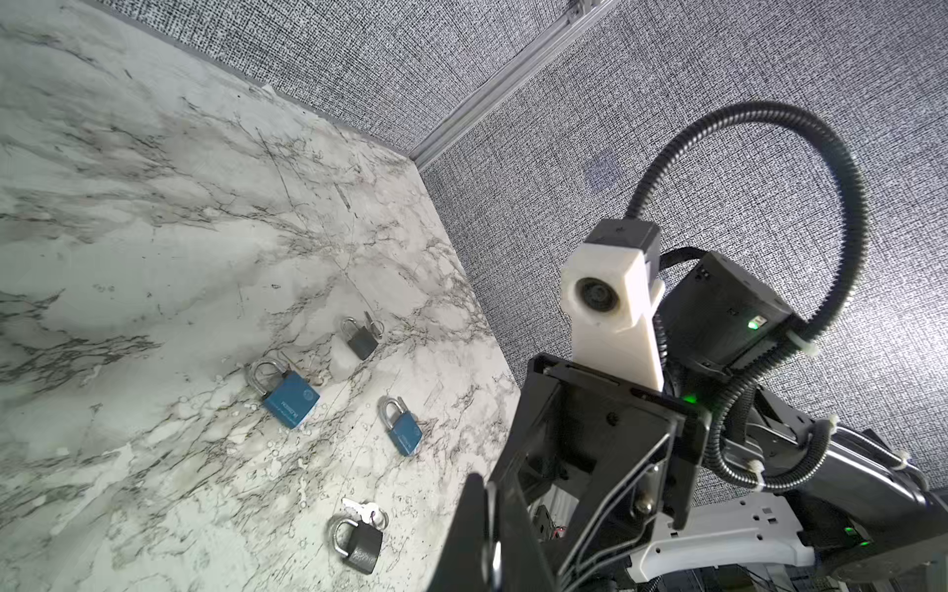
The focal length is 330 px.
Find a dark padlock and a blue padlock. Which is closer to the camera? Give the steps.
Dark padlock: pixel (360, 553), depth ≈ 28.9 cm
Blue padlock: pixel (403, 428), depth ≈ 38.9 cm
Compare the depths: 28.9 < 38.9
Answer: dark padlock
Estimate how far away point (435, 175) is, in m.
0.833
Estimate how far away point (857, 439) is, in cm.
35.7
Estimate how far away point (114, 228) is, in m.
0.253
